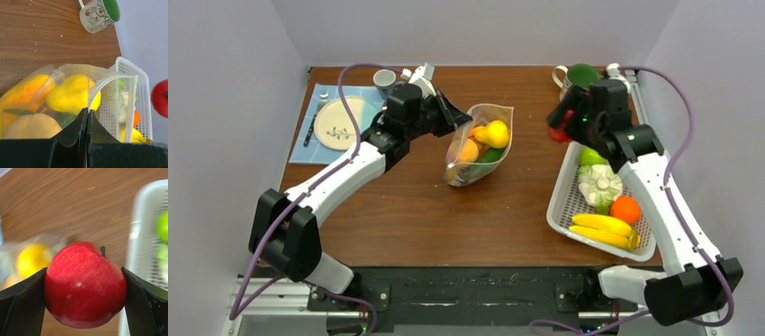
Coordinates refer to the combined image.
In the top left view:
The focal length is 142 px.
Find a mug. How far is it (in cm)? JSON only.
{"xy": [99, 14], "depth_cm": 46.0}
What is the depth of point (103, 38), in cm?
60.6
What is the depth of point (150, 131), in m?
0.586
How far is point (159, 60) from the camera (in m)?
0.652
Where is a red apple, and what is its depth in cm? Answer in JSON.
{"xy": [161, 102], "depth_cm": 26.7}
